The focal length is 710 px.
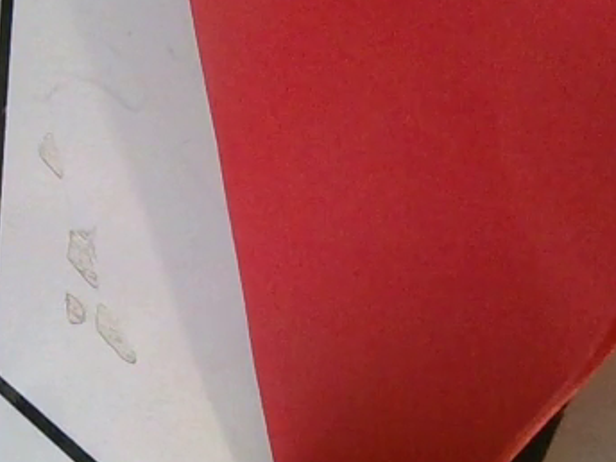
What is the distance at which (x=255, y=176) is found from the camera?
8.7cm

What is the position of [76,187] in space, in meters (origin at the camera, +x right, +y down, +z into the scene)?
(-0.037, -0.007, 0.111)

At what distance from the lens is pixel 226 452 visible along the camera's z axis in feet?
0.321

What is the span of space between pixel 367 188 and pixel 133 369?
2.10 inches

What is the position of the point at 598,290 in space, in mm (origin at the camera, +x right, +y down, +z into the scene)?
(25, 5, 63)

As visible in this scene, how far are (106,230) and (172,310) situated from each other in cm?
1.8

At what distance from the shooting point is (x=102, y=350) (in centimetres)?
11.2

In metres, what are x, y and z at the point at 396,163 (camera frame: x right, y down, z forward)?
(0.009, -0.007, 0.073)

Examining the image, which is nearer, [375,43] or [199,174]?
[375,43]

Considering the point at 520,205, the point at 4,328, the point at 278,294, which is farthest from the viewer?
the point at 4,328

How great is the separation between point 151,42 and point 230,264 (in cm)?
3.2

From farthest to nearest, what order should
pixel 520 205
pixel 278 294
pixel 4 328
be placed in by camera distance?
pixel 4 328 > pixel 278 294 > pixel 520 205

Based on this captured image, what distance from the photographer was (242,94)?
8.6 cm

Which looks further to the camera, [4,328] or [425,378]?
[4,328]

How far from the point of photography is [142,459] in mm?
110

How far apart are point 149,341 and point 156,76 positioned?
1.52 inches

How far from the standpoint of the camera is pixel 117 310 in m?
0.109

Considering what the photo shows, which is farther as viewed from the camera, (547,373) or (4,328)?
(4,328)

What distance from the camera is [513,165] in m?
0.065

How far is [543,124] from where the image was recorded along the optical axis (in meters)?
0.063

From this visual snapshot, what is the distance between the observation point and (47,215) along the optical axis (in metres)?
0.117

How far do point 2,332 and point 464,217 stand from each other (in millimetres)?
99
